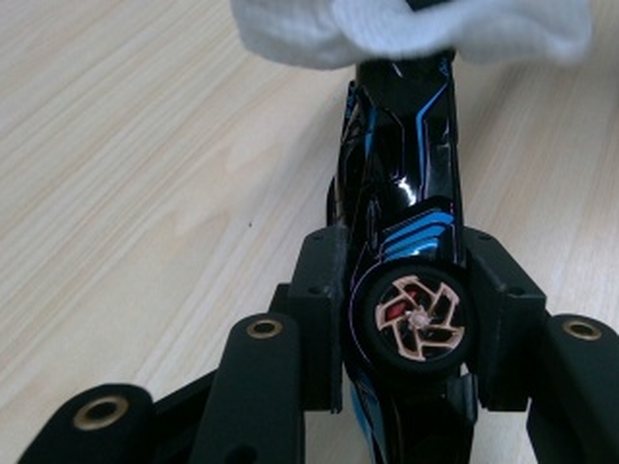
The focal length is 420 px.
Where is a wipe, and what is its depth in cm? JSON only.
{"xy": [414, 28], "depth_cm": 10.1}
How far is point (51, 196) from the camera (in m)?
0.187
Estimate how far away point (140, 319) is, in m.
0.153
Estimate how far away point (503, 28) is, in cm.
10.0
